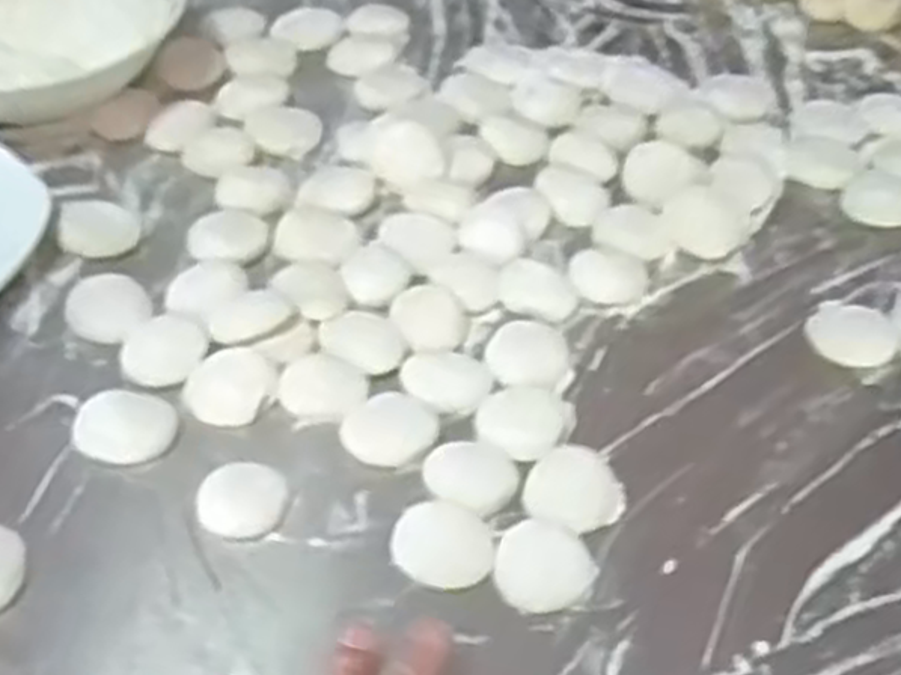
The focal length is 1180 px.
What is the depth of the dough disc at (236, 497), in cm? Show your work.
Opposite edges: (195, 501), (288, 501)
Actual size ≈ 3.7 cm
Size in pixels = 288 - 195 = 93 px
Distance from the camera = focal length · actual size / size in pixels = 1180 · 3.7 / 93 = 46.9 cm
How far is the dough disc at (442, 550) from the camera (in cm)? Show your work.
Opposite edges: (389, 544), (494, 544)
Actual size ≈ 4.1 cm
Size in pixels = 494 - 389 = 105 px
Distance from the camera = focal length · actual size / size in pixels = 1180 · 4.1 / 105 = 46.1 cm
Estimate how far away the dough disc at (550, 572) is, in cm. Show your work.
Opposite edges: (492, 569), (597, 569)
Actual size ≈ 4.1 cm
Size in pixels = 597 - 492 = 105 px
Distance from the camera = focal length · actual size / size in pixels = 1180 · 4.1 / 105 = 46.1 cm
